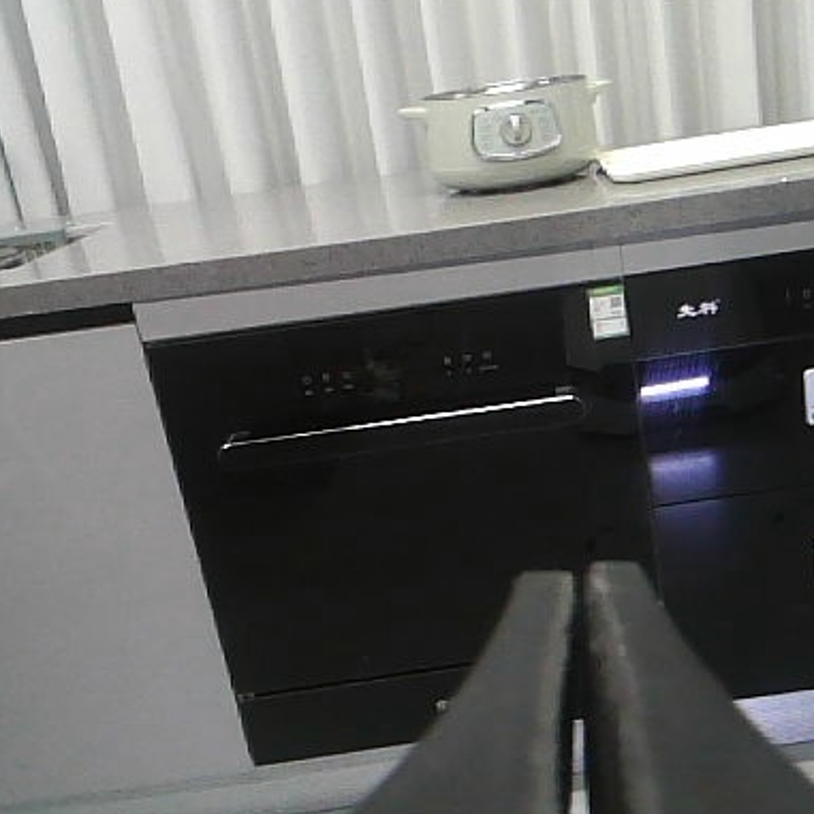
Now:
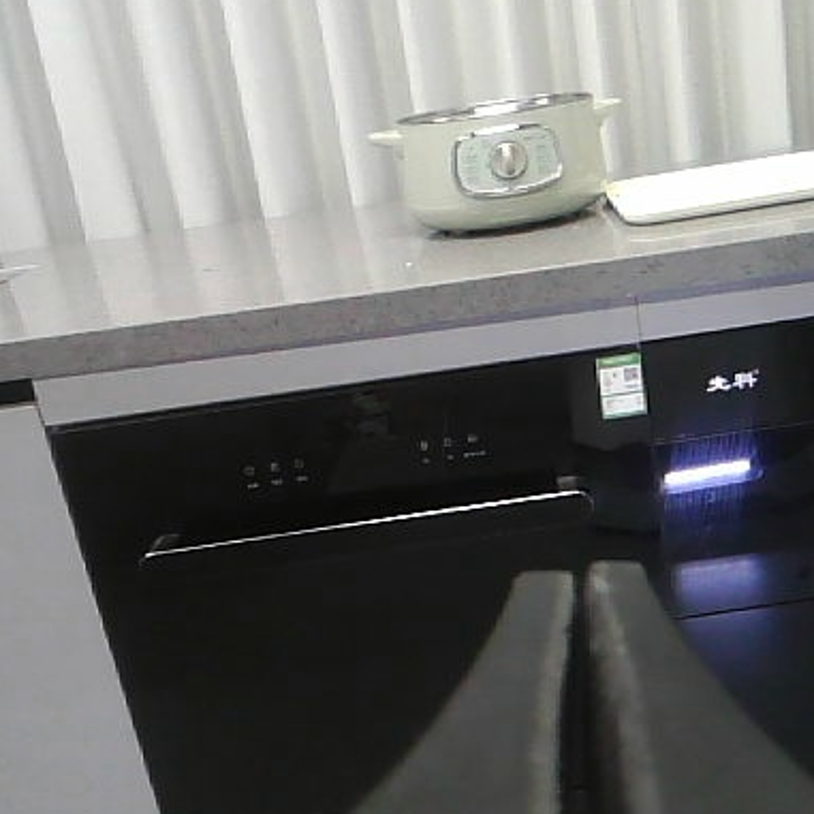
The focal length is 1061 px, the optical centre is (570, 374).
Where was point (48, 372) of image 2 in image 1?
[146, 297]
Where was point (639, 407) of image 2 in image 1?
[622, 329]
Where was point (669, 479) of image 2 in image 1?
[645, 391]
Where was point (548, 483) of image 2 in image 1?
[548, 391]
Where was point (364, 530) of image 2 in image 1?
[400, 428]
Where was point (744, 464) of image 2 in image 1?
[705, 379]
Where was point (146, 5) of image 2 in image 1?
[202, 0]
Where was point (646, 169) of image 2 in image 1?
[633, 139]
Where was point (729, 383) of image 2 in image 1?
[695, 310]
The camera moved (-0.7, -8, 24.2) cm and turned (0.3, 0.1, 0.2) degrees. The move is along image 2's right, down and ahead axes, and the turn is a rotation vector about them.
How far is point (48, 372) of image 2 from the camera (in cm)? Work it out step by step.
Match in image 1: (146, 297)
Lens distortion: small
Corrected for the turn = (146, 297) rotated by (-0.3, -0.1, -0.2) degrees = (144, 304)
Parallax in x = 144 - 48 = 96 px
Pixels from centre = 144 - 570 = -426 px
Depth = (focal length * move right - pixels from centre * move ahead) / parallax = (1061 * (-0.7) - (-426) * 24.2) / 96 = (-742.7 - (-10309.2)) / 96 = 9566.5 / 96 = 99.7 cm
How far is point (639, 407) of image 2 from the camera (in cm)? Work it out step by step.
Match in image 1: (622, 329)
Lens distortion: small
Corrected for the turn = (622, 329) rotated by (-0.3, -0.1, -0.2) degrees = (620, 334)
Parallax in y = 334 - 407 = -73 px
Pixels from centre = 334 - 374 = -40 px
Depth = (focal length * move down - pixels from centre * move ahead) / parallax = (1061 * (-8) - (-40) * 24.2) / (-73) = (-8488 - (-968)) / (-73) = -7520 / (-73) = 103.0 cm
